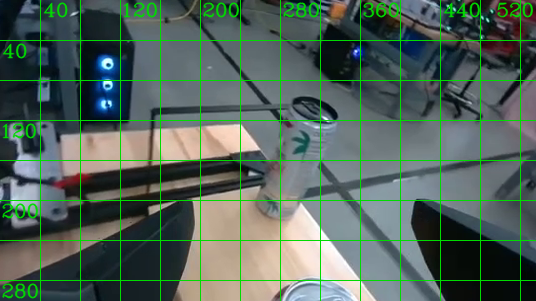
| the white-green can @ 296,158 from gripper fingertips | 25cm. |
